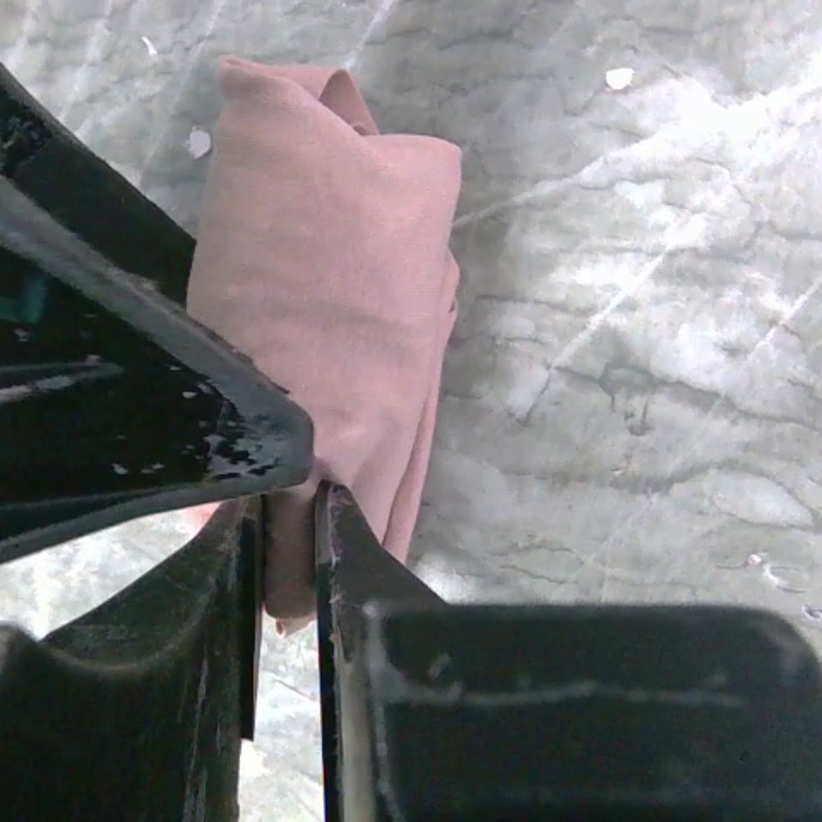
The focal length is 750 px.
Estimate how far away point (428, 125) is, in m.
0.148
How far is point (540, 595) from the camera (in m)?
0.147
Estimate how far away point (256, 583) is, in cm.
12.1
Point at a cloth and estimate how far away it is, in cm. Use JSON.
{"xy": [322, 281], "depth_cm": 12.6}
